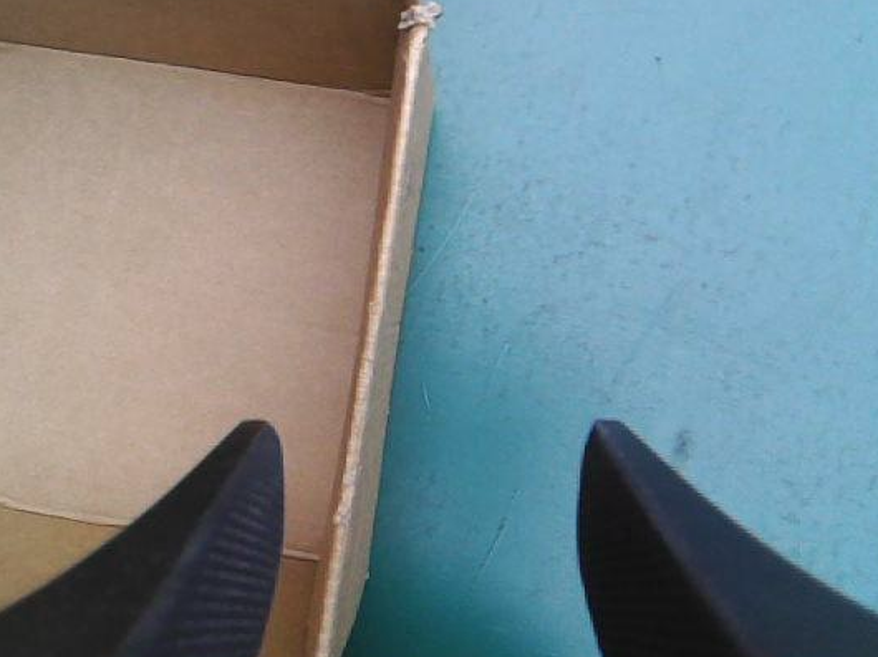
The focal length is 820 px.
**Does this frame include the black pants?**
No

